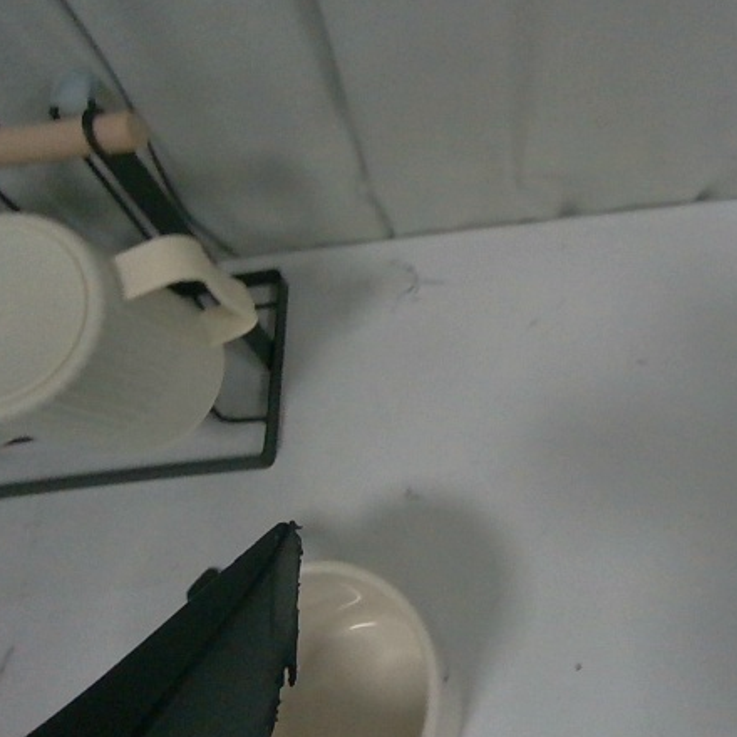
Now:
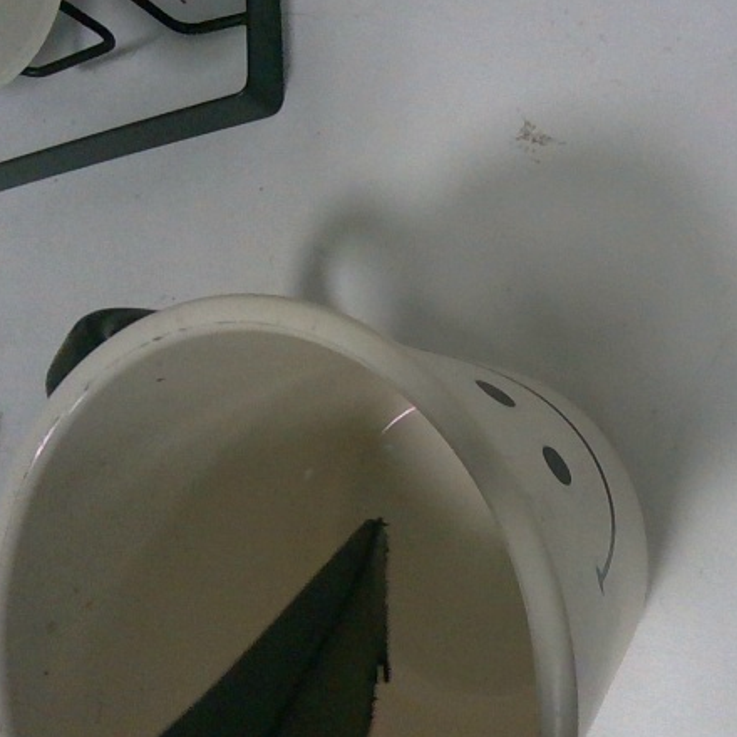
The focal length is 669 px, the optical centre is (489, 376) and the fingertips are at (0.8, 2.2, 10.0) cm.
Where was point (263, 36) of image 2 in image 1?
[273, 429]
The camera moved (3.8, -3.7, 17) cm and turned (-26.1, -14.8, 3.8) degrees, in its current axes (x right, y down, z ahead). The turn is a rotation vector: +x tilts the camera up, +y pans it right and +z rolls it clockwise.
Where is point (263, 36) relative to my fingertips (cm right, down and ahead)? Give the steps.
In image 1: (273, 429)
Lens distortion: small
Without the rotation = (273, 429) rotated by (26.1, 14.8, -3.8) degrees = (441, 124)
Disparity in x = 441 - 263 = 178 px
Pixels from centre = 441 - 489 = -48 px
Depth = (focal length × move right - pixels from centre × move ahead) / disparity = (669 × 3.8 - (-48) × 17) / 178 = (2542.2 - (-816)) / 178 = 3358.2 / 178 = 18.9 cm
Right of the camera = (x - centre x) × depth / focal length = (263 - 489) × 18.9 / 669 = -6.4 cm
Down from the camera = (y - centre y) × depth / focal length = (36 - 376) × 18.9 / 669 = -9.6 cm
Offset = (right, down, depth) - fingertips = (-6.4, -9.6, 18.9) - (0.8, 2.2, 10.0) = (-7.2, -11.8, 8.9) cm
Is that point where the fingertips would close? no
